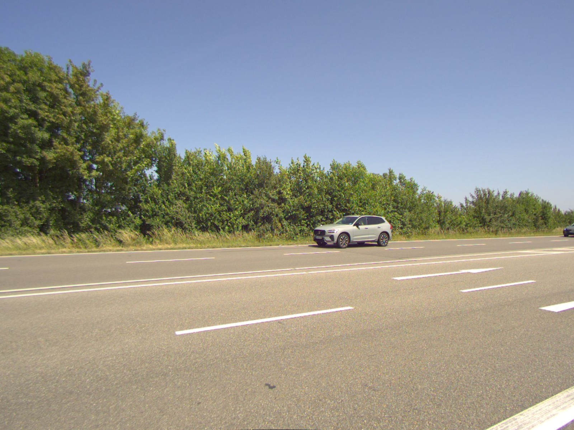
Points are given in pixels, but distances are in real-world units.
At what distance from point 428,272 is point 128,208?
678 inches

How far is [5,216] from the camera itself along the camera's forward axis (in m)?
16.1

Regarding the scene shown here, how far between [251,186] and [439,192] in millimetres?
20213

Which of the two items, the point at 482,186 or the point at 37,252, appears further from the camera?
the point at 482,186

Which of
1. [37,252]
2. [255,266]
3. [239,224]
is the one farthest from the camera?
[239,224]

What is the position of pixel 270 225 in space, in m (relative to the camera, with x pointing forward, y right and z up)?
(23.41, -1.11, -0.65)

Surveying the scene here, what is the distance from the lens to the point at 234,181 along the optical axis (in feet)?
74.2

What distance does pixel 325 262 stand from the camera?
36.6ft

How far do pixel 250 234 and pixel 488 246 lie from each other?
12.7m

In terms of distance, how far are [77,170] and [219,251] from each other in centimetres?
810

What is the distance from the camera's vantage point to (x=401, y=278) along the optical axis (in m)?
8.54

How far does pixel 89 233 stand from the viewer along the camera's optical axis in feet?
59.1

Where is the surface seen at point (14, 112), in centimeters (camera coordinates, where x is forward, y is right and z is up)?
(1545, -1205, 435)

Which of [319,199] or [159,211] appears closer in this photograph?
[159,211]

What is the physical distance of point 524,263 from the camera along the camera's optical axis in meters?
11.6

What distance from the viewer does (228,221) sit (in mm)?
21509

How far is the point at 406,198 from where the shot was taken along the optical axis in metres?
30.5

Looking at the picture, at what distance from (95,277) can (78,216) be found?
11113 mm

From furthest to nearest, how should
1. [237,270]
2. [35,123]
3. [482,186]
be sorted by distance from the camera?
[482,186], [35,123], [237,270]

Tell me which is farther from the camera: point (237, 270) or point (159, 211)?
point (159, 211)

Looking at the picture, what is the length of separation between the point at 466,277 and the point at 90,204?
1727cm

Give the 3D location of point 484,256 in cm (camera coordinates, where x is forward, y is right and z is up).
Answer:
(1376, 760, -154)

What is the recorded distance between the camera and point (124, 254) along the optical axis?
40.6 feet
